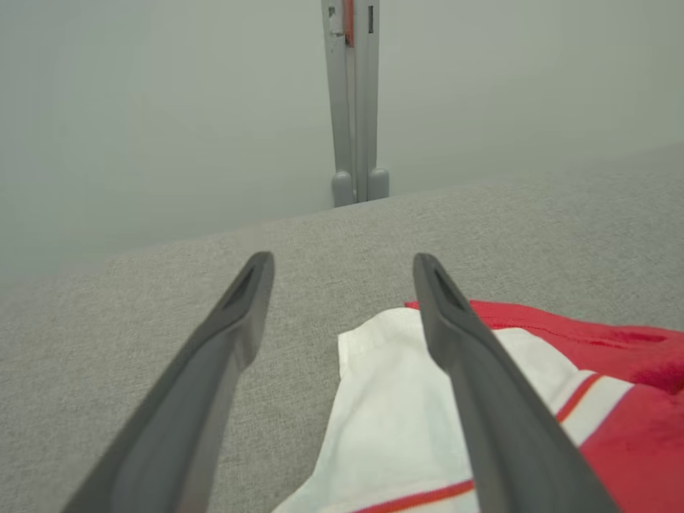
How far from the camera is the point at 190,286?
27.9cm

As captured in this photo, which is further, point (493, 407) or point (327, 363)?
point (327, 363)

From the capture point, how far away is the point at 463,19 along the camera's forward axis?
1.675 feet

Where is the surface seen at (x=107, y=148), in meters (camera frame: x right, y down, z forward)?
(-0.364, -0.168, 0.517)

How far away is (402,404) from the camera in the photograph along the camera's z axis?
0.163m

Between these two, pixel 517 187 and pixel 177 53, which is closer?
pixel 517 187

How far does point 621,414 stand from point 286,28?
1.793ft

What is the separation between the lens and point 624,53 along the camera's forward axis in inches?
23.93

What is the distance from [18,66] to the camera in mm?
420

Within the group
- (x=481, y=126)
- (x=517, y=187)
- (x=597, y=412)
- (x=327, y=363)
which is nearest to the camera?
(x=597, y=412)

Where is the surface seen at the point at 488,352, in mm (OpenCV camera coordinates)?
(30, 20, 73)

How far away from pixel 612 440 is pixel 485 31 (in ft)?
1.956

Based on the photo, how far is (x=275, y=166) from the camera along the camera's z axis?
60.9 centimetres

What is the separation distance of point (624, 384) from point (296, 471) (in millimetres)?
150

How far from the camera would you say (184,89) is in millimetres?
492

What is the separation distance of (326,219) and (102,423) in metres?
0.235

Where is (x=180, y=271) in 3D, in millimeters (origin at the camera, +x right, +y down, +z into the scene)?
(-139, 12, 295)

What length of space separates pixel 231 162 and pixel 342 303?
0.428 meters

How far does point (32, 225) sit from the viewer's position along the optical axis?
56.3cm

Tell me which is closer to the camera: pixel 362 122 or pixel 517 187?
pixel 517 187

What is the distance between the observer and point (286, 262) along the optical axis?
292mm

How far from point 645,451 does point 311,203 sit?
1.996 ft

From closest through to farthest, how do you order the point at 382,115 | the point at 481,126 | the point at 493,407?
the point at 493,407
the point at 382,115
the point at 481,126
